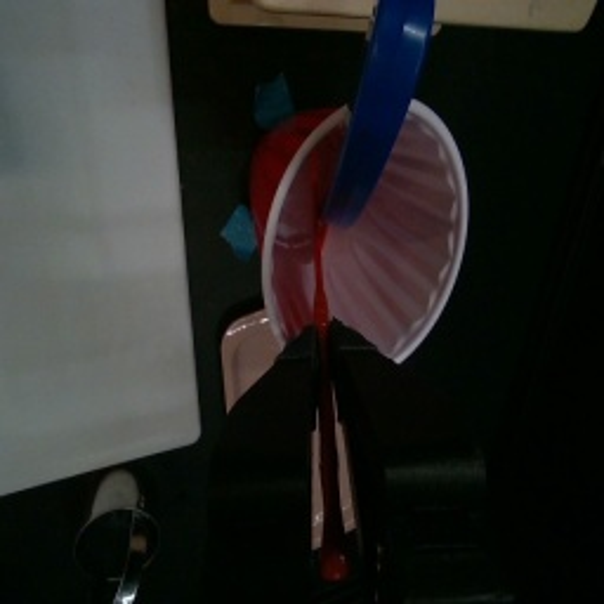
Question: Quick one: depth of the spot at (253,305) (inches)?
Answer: 11.3 inches

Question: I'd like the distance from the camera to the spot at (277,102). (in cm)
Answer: 23.8 centimetres

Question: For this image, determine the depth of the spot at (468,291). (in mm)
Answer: 367 millimetres

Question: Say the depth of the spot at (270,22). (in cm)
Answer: 21.6 centimetres

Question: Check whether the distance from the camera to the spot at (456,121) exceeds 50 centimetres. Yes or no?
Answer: No

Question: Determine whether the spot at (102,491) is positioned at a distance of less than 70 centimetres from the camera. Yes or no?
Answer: Yes

